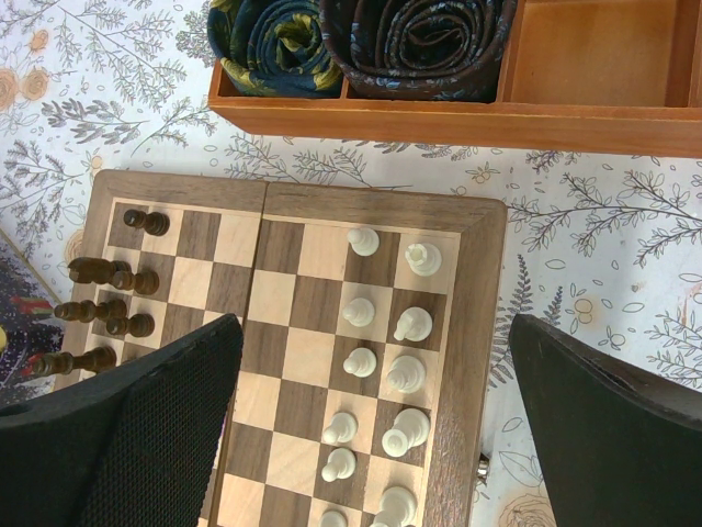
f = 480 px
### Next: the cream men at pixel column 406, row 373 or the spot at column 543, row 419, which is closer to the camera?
The spot at column 543, row 419.

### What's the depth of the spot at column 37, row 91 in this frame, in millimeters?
Roughly 414 mm.

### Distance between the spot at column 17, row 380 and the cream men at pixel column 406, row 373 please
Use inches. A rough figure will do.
Roughly 11 in.

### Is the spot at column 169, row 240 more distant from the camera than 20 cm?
Yes.

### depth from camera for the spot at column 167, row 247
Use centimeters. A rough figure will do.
Roughly 32 cm.

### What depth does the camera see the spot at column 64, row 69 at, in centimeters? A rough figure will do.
Roughly 41 cm.

